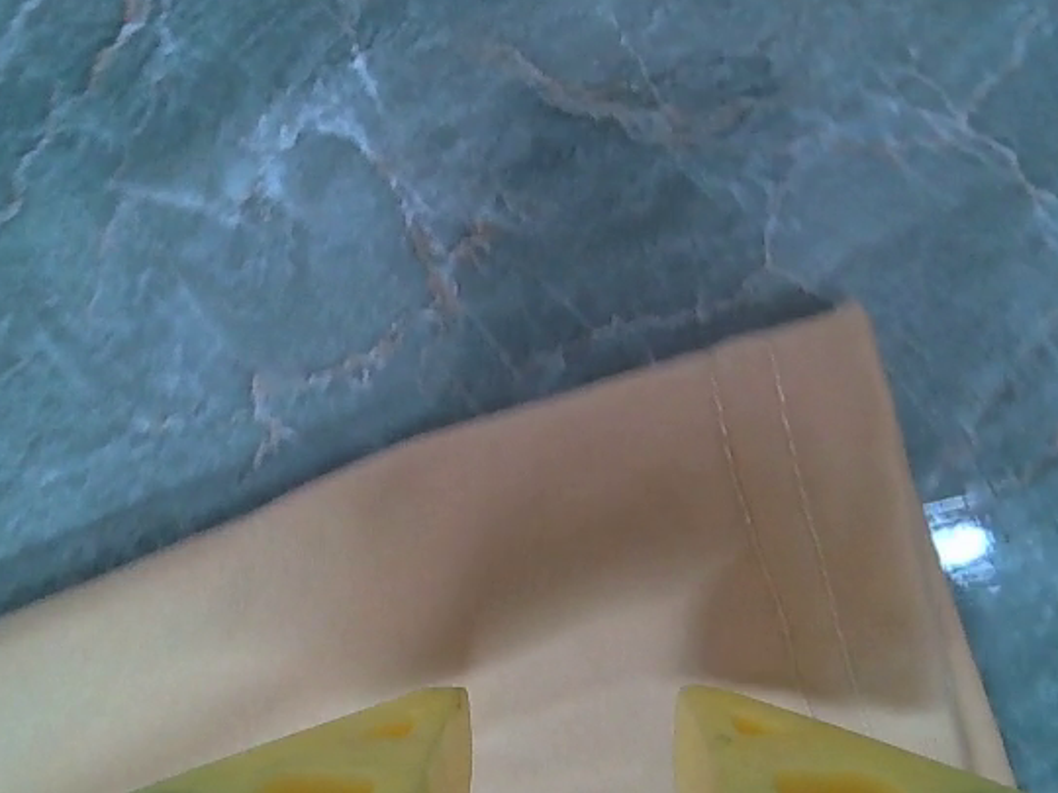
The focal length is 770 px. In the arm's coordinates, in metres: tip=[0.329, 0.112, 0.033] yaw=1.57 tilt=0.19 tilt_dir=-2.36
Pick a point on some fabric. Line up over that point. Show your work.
Fabric: at (700, 517)
Where the gripper would land: (587, 653)
Offset right in the image ≈ 0.014 m
Offset up in the image ≈ 0.020 m
Image right, in the arm's axes = (cos(yaw), sin(yaw)) = (cos(1.57), sin(1.57)) = (0.001, 1.000)
Image up, in the arm's axes = (-sin(yaw), cos(yaw)) = (-1.000, 0.001)
Move = offset right × image right + offset up × image up = 0.014 × (0.001, 1.000) + 0.020 × (-1.000, 0.001) = (-0.020, 0.014) m
Target = tip + move = (0.329, 0.112) + (-0.020, 0.014) = (0.309, 0.126) m
Distance to move = √((-0.020)² + 0.014²) = 0.024 m
Already lined up (within 0.02 m)? 0.024 ≥ 0.02, so no
